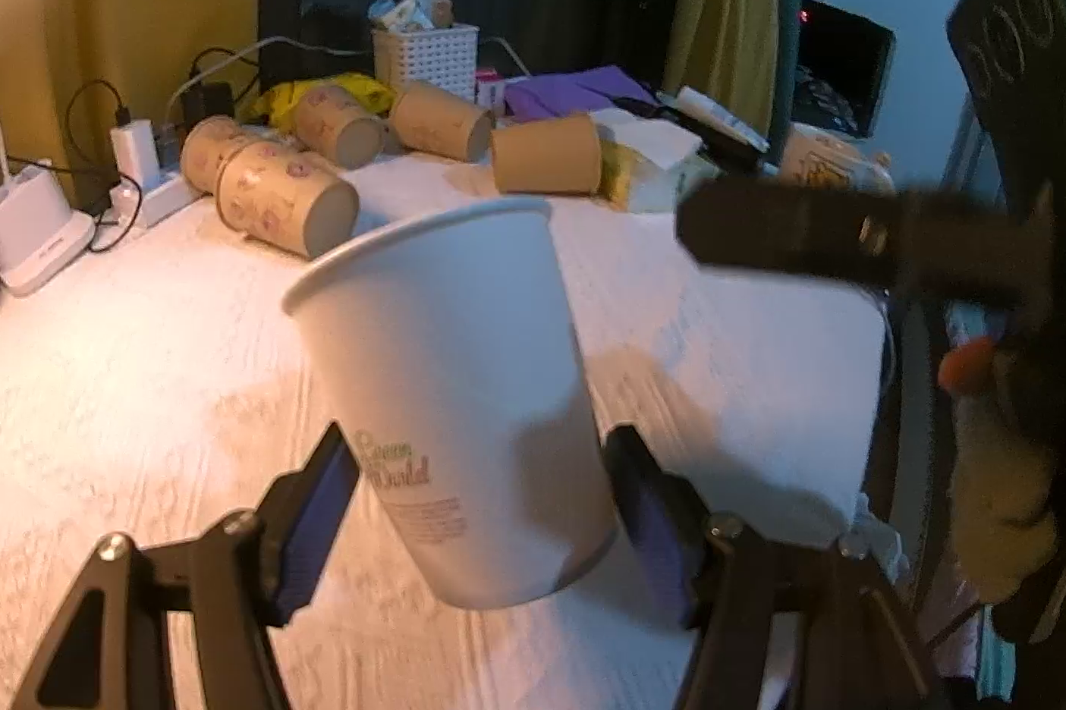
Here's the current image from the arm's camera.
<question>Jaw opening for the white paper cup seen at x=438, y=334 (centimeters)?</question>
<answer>about 5.4 cm</answer>
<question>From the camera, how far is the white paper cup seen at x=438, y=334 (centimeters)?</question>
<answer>about 8.7 cm</answer>
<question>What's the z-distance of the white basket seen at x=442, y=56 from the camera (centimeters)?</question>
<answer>about 46.4 cm</answer>
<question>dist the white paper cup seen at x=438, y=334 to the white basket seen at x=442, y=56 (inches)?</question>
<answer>about 18.9 in</answer>
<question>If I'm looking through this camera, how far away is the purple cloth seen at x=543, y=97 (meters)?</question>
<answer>about 0.516 m</answer>
